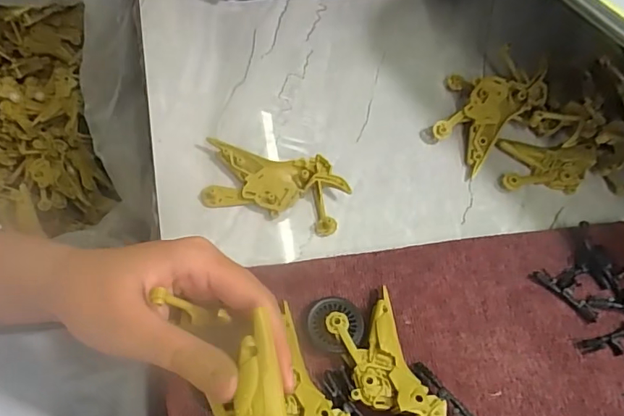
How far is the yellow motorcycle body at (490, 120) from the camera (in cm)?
37.9
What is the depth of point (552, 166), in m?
0.365
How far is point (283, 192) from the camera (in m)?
0.349
